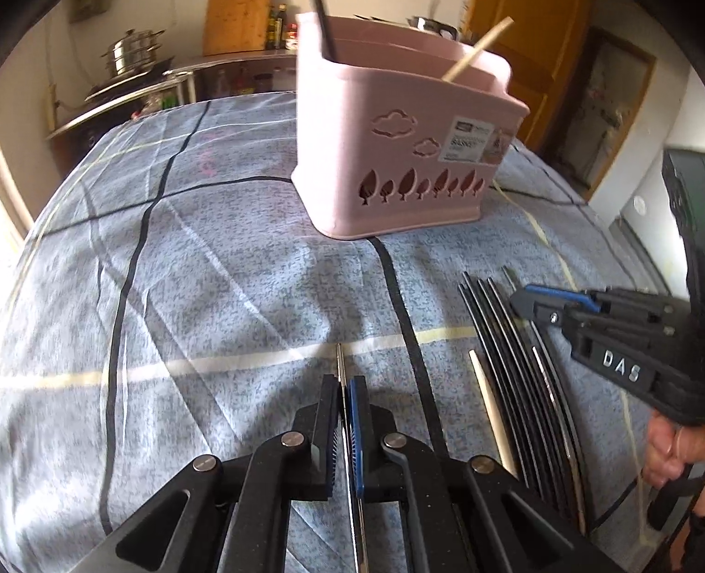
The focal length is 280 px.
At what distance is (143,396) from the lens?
10.1cm

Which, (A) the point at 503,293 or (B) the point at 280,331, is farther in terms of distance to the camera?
(A) the point at 503,293

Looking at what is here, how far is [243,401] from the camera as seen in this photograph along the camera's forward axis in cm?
11.0

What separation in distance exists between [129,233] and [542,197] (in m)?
0.422

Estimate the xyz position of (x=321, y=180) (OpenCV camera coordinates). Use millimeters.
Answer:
(-19, -67, 168)

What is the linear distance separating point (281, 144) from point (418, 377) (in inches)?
9.62

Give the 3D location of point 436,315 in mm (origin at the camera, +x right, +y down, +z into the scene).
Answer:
(47, 16, 153)

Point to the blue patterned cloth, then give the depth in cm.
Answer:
(221, 283), 14.6 cm

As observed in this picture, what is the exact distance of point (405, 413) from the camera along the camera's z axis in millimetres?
119

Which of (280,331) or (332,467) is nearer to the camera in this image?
(332,467)

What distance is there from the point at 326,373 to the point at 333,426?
4.1 cm

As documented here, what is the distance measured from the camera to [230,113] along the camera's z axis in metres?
0.315

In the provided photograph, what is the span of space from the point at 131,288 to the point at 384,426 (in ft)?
0.532

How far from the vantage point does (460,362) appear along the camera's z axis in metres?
0.137

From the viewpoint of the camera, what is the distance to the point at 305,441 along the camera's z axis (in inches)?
2.96

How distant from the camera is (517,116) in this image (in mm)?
146

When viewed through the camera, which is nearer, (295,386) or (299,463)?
(299,463)

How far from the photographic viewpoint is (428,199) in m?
0.189

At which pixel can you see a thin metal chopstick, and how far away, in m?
[341,371], 0.126 m
